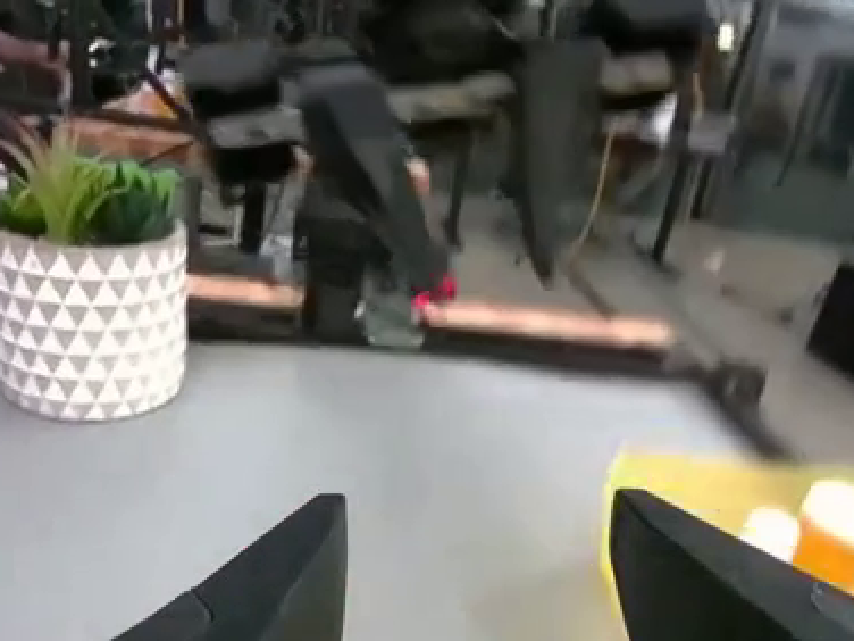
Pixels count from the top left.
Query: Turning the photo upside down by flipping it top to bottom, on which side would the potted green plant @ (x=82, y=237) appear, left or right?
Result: left
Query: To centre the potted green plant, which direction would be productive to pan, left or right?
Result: left
